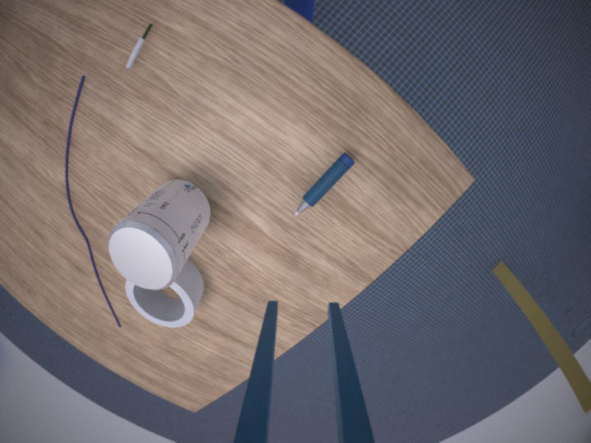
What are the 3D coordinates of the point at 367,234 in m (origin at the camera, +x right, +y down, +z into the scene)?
(0.085, 0.015, 0.328)

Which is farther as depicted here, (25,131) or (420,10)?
(420,10)

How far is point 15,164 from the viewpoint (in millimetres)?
288

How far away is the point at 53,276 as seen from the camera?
38.9 centimetres

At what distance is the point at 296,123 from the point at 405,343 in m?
1.91

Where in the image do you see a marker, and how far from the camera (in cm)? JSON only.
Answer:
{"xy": [326, 182], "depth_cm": 28.4}

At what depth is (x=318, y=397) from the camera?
6.901 feet

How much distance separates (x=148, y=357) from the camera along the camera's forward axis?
47.5cm

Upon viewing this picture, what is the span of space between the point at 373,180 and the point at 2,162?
57.9cm

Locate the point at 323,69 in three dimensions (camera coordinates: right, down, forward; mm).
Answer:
(27, -147, 245)

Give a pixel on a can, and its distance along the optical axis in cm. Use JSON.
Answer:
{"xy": [159, 235], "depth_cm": 21.1}

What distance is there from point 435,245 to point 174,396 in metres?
1.35

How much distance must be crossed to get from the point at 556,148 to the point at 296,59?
5.572 feet

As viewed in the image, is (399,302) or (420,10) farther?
(399,302)

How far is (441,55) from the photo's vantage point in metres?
0.94

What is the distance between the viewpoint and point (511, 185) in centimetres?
118.9

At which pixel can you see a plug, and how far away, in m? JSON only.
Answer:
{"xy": [138, 47], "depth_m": 0.225}

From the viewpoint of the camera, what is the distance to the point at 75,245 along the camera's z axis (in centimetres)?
35.3

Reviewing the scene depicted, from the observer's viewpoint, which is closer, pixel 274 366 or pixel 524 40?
pixel 524 40

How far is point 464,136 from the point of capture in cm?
109.6
